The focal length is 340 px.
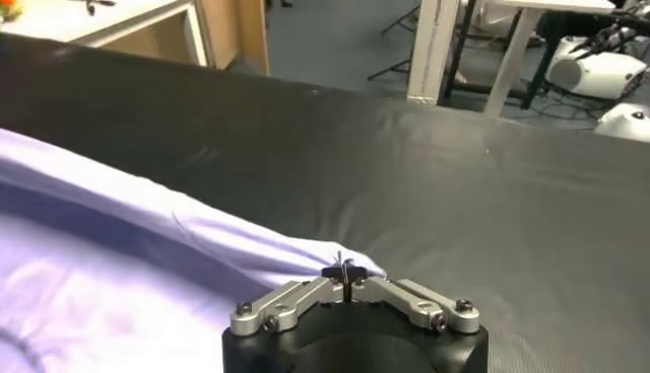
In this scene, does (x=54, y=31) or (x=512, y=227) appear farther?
(x=54, y=31)

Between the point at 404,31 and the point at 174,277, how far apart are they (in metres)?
3.430

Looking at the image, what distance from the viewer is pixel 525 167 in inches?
16.97

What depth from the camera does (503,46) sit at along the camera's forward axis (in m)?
2.923

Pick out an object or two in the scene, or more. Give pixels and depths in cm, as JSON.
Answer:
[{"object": "cloth", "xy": [152, 264], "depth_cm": 30.8}]

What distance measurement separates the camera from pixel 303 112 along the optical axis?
20.53 inches

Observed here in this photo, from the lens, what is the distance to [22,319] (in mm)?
279

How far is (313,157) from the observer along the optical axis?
1.443ft

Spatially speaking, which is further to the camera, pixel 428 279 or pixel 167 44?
pixel 167 44

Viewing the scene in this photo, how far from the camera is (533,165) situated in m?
0.433

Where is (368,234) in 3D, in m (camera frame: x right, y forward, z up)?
(0.043, 0.349, -0.044)

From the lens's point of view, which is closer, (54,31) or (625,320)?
(625,320)

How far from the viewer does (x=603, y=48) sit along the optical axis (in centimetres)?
156.1

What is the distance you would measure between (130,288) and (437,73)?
1.163m

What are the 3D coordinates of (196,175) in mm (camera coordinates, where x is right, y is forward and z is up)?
(-161, 412, 20)

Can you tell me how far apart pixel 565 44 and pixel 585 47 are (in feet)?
2.590

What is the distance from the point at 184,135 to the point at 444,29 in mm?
956

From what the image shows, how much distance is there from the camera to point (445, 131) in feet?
1.603
